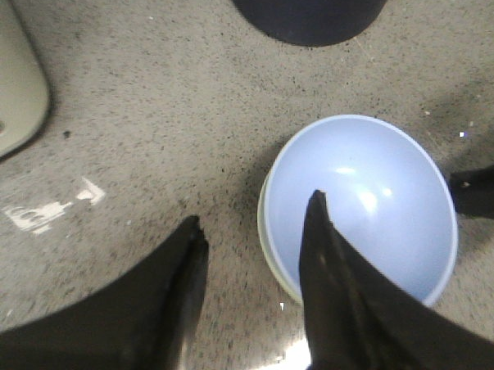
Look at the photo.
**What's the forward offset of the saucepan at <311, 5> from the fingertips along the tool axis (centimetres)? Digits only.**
24

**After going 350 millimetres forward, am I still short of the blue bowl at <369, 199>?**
no

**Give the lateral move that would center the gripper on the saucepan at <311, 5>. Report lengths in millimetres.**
right 42

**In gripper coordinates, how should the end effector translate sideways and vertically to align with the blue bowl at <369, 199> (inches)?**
right 3; down 3

